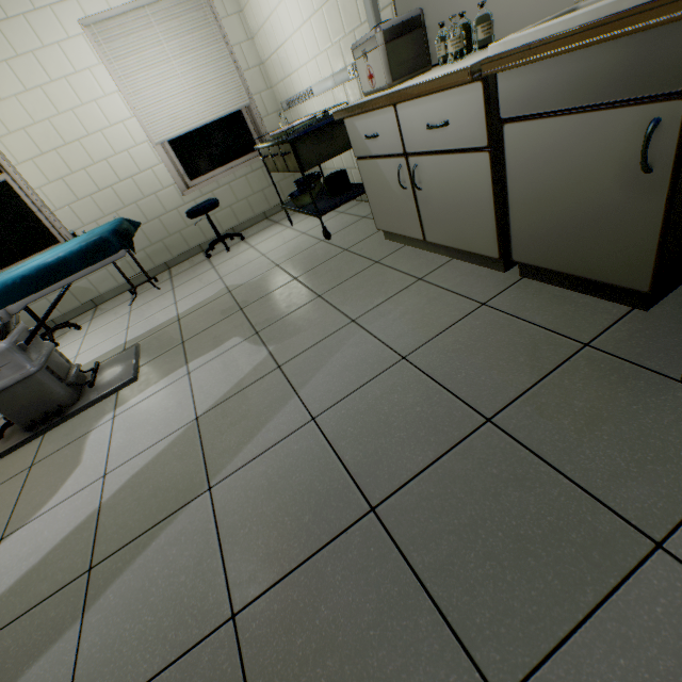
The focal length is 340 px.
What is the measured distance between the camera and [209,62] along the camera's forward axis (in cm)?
392

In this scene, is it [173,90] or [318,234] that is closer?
[318,234]

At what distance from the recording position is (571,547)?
84 cm

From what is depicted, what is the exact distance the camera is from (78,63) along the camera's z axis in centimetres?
349

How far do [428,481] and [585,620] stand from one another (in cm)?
46

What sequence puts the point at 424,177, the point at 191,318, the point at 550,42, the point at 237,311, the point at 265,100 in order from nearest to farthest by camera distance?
the point at 550,42, the point at 424,177, the point at 237,311, the point at 191,318, the point at 265,100

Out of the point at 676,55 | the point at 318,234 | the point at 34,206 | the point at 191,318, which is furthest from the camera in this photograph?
the point at 34,206

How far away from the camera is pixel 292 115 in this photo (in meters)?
4.25

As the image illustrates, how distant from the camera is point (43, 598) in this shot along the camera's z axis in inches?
49.8

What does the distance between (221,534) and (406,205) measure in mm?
2033

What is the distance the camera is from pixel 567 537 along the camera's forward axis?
862 millimetres

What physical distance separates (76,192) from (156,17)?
6.68 feet

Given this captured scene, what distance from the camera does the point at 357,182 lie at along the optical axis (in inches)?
148

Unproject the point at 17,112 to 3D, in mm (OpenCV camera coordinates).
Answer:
(-3262, -2306, 3439)

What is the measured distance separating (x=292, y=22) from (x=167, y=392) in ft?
11.6

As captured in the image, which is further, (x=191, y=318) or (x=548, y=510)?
(x=191, y=318)

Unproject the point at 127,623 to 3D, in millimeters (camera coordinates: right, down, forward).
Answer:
(-679, 899, 1083)

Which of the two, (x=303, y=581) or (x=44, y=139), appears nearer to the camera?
(x=303, y=581)

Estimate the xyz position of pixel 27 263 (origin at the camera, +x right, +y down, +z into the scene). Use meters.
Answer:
(-1.98, -0.49, 2.15)

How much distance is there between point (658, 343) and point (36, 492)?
287 cm

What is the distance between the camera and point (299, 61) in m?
3.44

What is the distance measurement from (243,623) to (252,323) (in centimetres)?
178

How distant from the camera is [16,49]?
328 centimetres
